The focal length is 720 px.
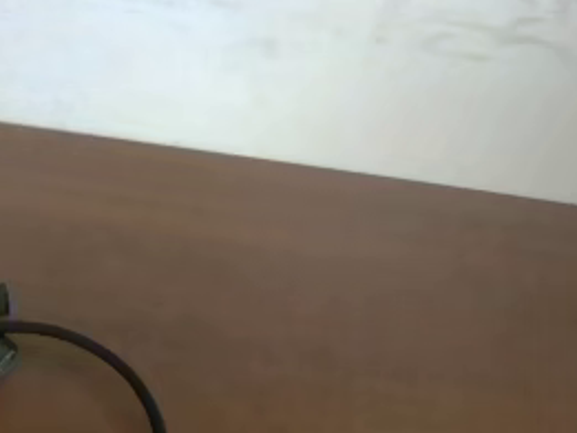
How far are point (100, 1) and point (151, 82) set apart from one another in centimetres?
7.3

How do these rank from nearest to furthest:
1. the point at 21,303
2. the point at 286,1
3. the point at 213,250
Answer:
1. the point at 21,303
2. the point at 213,250
3. the point at 286,1

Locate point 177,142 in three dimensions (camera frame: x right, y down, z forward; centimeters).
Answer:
(-9.4, -6.4, 65.0)

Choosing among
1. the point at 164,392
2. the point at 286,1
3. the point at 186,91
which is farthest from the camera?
the point at 186,91

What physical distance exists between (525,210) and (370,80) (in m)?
0.17

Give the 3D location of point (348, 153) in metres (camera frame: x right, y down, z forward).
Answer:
(0.054, -0.055, 0.634)

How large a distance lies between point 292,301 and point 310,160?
21.7 cm

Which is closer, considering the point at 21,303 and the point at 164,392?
the point at 164,392

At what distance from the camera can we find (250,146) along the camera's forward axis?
2.109 feet

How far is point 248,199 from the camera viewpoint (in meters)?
0.57

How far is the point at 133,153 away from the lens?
0.63 meters

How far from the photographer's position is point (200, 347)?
1.316 feet

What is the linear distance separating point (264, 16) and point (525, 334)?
328 mm

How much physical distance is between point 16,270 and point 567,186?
0.45 meters

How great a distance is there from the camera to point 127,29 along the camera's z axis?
614mm

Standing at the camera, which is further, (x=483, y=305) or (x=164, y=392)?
(x=483, y=305)

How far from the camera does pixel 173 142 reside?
2.134 ft

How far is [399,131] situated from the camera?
61.8 centimetres

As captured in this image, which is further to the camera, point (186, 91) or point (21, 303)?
point (186, 91)

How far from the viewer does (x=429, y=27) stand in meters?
0.58

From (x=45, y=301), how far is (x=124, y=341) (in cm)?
6.1

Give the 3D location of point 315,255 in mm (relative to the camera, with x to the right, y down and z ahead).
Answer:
(20, 28, 504)

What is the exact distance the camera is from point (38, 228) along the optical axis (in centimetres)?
50.3
